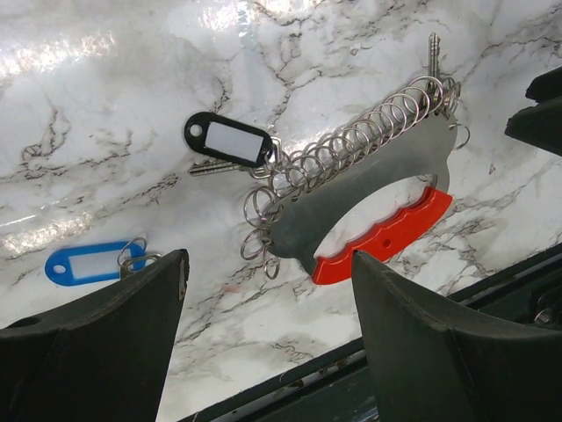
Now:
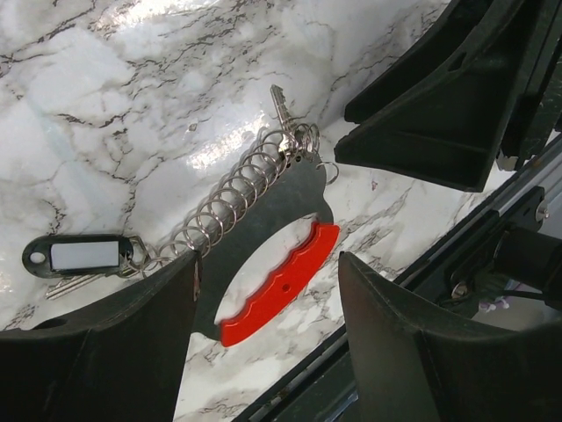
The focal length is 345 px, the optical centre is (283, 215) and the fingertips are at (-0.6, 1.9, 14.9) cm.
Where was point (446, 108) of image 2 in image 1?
out of view
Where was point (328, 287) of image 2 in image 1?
[420, 261]
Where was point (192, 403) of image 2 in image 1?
[269, 332]
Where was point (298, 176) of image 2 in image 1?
[431, 130]
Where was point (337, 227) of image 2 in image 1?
[450, 198]
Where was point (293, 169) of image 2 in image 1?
[429, 121]
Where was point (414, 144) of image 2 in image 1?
out of view
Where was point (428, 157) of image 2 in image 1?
out of view
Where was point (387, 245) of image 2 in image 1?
[486, 239]
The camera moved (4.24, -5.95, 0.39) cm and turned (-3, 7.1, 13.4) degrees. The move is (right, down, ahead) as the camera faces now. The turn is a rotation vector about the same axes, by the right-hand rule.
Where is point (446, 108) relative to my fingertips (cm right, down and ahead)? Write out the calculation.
Match in image 1: out of view, so can't triangulate
Estimated depth ~ 16.6 cm
Right of the camera = (x - centre x) * depth / focal length = (446 - 283) * 16.6 / 345 = 7.8 cm
Down from the camera = (y - centre y) * depth / focal length = (108 - 215) * 16.6 / 345 = -5.1 cm
Offset = (right, down, depth) - fingertips = (7.8, -5.1, 16.6) - (-0.6, 1.9, 14.9) = (8.4, -7.0, 1.7) cm
Between the fingers? no
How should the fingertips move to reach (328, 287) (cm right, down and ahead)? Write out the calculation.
Match in image 1: (420, 261)
Lens distortion: small
Without the rotation = (420, 261) rotated by (3, -7.1, -13.4) degrees = (377, 215)
Shift in y = 215 - 287 = -72 px
Pixels from centre = 215 - 215 = 0 px
Depth = (focal length * move down - pixels from centre * move ahead) / shift = (345 * (-5.95) - 0 * 0.39) / (-72) = (-2052.75 - 0) / (-72) = -2052.75 / (-72) = 28.5 cm
Right of the camera = (x - centre x) * depth / focal length = (328 - 283) * 28.5 / 345 = 3.7 cm
Down from the camera = (y - centre y) * depth / focal length = (287 - 215) * 28.5 / 345 = 5.9 cm
Offset = (right, down, depth) - fingertips = (3.7, 5.9, 28.5) - (-0.6, 1.9, 14.9) = (4.3, 4.0, 13.6) cm
Between the fingers? no
